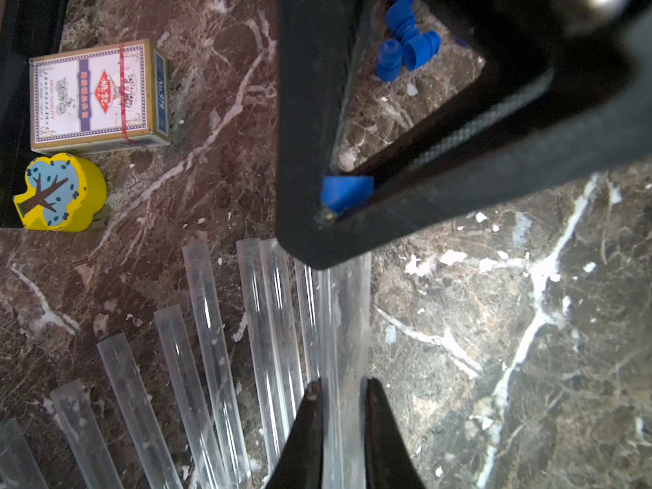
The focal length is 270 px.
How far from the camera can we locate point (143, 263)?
0.648 feet

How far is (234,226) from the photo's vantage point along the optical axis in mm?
188

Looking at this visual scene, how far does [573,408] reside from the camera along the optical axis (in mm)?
155

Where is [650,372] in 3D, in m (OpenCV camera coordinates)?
(0.185, 0.068, 0.149)

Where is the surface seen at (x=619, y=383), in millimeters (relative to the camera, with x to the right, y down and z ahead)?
(169, 75, 151)

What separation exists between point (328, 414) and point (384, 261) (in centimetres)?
9.5

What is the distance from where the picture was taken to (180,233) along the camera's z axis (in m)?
0.194

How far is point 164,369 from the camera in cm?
19.5

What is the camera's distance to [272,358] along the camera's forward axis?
0.595 feet

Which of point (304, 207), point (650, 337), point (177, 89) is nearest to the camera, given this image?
point (304, 207)

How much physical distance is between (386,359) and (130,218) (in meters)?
0.196

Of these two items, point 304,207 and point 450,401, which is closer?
point 304,207

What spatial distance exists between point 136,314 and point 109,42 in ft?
0.609

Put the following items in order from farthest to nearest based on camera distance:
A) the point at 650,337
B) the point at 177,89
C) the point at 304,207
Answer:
the point at 177,89
the point at 650,337
the point at 304,207

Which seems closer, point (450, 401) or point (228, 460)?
point (450, 401)

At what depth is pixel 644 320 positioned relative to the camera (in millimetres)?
149

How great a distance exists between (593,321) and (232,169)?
9.41 inches

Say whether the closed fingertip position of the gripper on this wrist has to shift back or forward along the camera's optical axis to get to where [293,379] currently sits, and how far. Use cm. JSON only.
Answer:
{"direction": "forward", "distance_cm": 8.3}

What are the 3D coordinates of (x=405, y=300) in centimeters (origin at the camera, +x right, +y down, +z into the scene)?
(5.0, 3.2, 17.0)

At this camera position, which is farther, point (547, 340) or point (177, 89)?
point (177, 89)

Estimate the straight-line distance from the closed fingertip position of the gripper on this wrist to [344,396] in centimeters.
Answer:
0.2

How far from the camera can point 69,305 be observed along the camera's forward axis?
0.206 m

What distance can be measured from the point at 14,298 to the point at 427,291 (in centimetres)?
29.5

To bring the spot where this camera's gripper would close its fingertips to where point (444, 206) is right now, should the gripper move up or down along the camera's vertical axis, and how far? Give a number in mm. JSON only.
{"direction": "up", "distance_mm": 54}

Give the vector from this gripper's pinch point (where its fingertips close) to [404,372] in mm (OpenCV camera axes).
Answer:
(44, 26, 73)

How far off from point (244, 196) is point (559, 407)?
0.746 feet

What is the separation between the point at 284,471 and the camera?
0.203 ft
